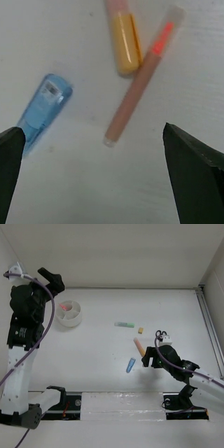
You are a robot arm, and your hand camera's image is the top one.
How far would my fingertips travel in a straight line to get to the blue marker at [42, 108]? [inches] 3.9
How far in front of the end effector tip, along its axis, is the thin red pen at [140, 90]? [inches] 2.4
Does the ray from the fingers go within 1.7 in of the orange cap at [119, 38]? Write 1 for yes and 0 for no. 1
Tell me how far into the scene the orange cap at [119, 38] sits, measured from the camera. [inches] 8.3
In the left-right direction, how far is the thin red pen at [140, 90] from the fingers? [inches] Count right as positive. 1.4
